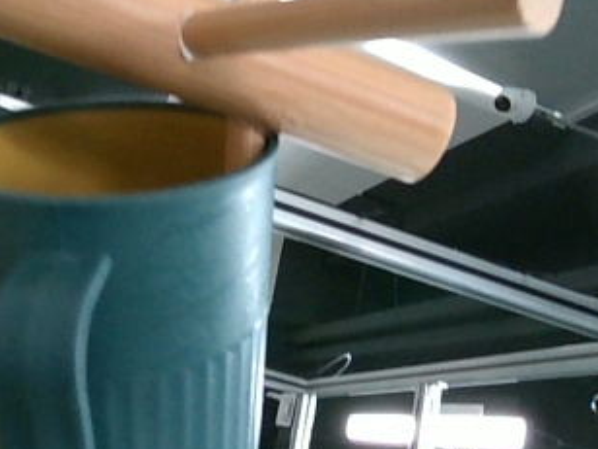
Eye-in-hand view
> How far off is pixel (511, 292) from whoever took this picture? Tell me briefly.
Measured from the camera, pixel (511, 292) is 1037mm away.
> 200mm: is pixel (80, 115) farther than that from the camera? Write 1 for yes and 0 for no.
0
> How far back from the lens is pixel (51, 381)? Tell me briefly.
The camera depth at pixel (51, 381) is 111mm.
